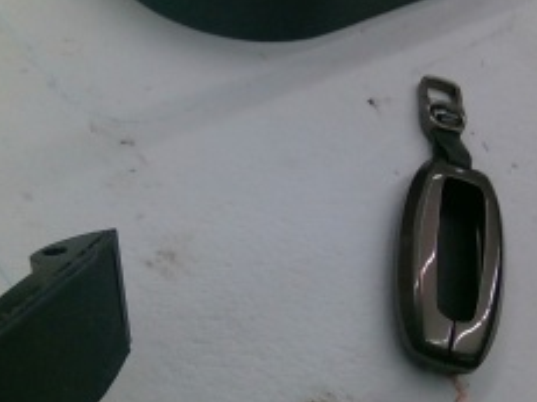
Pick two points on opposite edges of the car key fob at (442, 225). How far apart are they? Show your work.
Real size ≈ 3.9 cm
Edges: (403, 225), (500, 225)
Apparent size = 500 − 403 = 97 px
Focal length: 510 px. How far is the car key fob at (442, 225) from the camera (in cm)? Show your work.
Distance = focal length × real size / apparent size = 510 × 3.9 / 97 = 20.5 cm
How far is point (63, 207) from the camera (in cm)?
17.7
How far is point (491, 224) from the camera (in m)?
0.195
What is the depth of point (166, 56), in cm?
23.4
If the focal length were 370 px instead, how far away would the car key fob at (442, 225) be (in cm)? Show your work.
Distance = focal length × real size / apparent size = 370 × 3.9 / 97 = 14.9 cm
